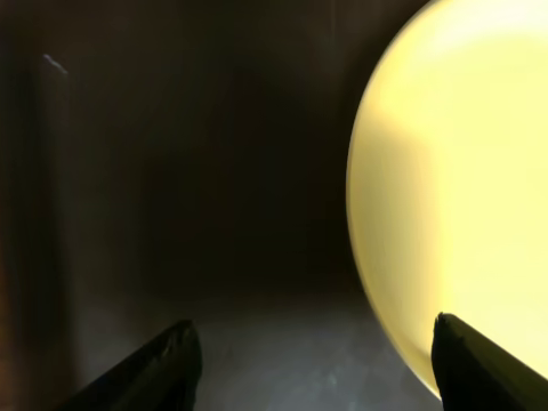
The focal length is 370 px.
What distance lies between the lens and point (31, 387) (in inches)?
5.08

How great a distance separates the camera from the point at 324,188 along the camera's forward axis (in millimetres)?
140

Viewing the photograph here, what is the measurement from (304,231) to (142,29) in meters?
0.097

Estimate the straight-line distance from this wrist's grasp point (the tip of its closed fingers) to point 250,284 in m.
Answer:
0.044

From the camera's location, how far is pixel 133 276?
0.438ft

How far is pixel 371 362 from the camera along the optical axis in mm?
134

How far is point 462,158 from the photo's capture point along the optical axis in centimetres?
14.4

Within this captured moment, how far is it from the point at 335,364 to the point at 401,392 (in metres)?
0.028

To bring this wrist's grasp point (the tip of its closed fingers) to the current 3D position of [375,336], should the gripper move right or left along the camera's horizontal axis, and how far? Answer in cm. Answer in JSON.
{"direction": "right", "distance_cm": 2.9}

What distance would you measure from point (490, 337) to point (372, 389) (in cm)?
5.1

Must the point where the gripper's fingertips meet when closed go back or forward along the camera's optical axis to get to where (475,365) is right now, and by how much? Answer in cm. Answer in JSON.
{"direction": "back", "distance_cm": 2.7}

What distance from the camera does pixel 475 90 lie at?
0.148 meters

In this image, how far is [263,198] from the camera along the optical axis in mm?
139

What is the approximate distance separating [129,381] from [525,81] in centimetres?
17.9

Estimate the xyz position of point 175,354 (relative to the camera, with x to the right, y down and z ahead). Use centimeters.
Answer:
(-2.1, 3.2, 8.2)

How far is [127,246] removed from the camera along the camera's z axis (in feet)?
0.442

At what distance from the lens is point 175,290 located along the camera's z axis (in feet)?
0.439

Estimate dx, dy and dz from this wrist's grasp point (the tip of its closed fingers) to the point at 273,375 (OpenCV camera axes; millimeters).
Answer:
(-8, 27, 37)

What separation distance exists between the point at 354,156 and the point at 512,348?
0.099m

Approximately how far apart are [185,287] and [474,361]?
96 mm

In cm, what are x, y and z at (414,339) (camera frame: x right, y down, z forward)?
(5.1, 4.9, 13.0)

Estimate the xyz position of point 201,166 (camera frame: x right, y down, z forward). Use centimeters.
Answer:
(-2.6, -1.4, 13.9)
